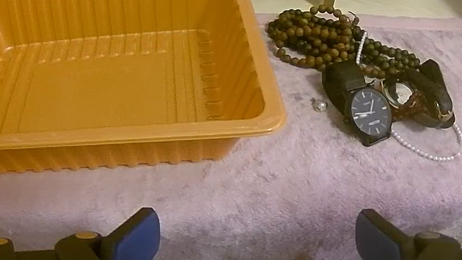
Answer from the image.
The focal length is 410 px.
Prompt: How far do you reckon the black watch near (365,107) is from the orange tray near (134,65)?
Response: It's about 204 mm.

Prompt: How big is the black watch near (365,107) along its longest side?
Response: About 76 mm, I think.

